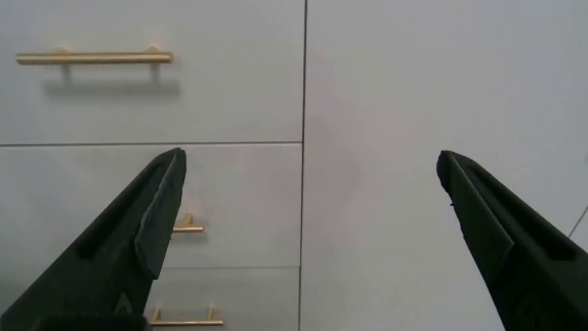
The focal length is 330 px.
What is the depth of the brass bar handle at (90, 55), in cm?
29.4
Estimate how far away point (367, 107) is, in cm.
38.5
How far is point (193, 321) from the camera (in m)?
0.599
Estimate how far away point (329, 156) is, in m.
0.422
